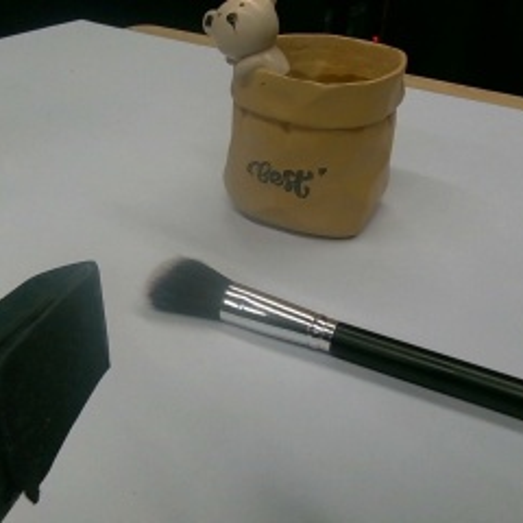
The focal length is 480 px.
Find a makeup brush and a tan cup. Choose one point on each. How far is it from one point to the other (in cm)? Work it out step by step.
Makeup brush: at (190, 290), depth ≈ 18.6 cm
Tan cup: at (312, 125), depth ≈ 19.4 cm
Difference in the image plane ≈ 8.3 cm
Depth difference = 19.4 − 18.6 = 0.8 cm
Total distance = √(difference in the image plane² + depth difference²) = √(8.3² + 0.8²) = 8.3 cm
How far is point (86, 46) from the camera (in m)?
0.499
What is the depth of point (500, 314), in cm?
19.3
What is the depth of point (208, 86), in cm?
40.6
